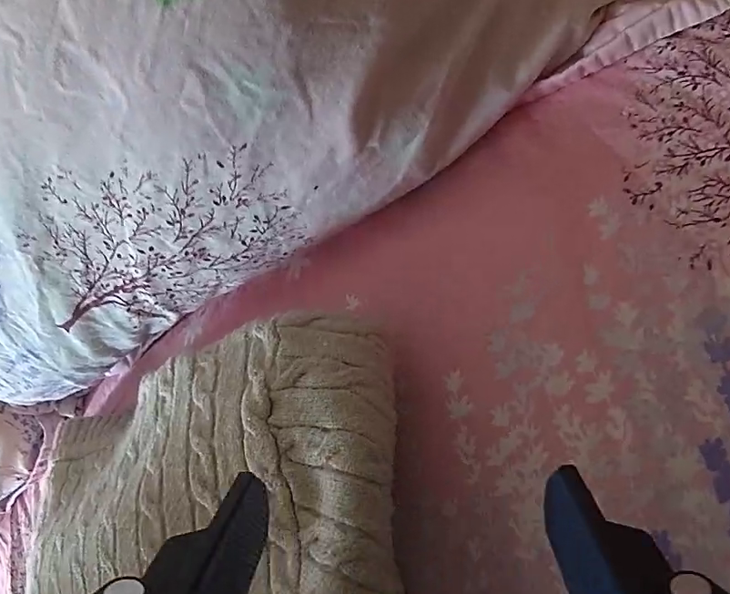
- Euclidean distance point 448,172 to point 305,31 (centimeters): 8.5
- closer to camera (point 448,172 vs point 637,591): point 637,591
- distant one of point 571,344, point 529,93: point 529,93
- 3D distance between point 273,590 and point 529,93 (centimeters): 19.5
